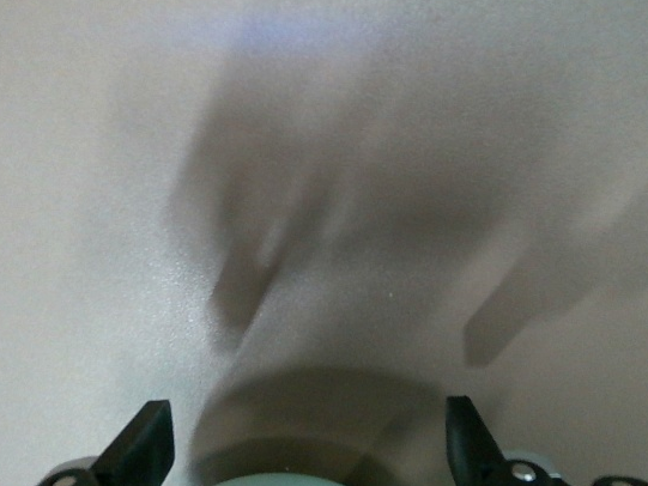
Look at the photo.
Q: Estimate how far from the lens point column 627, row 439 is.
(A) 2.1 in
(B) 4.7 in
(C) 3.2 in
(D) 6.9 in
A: (D)
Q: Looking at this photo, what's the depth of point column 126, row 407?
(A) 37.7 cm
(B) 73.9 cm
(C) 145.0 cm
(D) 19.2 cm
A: (D)
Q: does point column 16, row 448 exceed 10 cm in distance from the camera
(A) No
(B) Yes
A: (B)
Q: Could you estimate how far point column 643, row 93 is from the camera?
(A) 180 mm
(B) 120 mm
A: (B)
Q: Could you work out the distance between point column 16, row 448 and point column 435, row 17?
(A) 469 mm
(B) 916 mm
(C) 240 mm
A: (C)
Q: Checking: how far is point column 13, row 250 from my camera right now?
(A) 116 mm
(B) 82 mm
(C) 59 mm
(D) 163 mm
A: (D)
